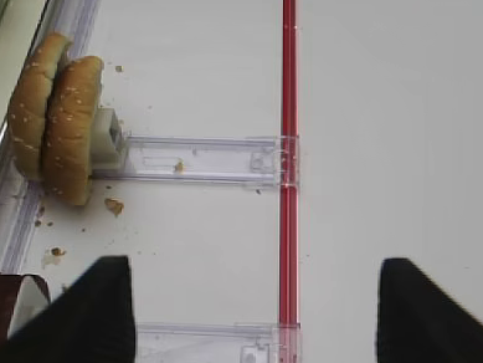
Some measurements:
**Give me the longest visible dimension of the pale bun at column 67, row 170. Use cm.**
8.2 cm.

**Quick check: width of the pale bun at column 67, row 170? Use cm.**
2.4 cm.

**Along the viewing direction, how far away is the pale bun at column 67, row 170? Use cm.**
33.9 cm.

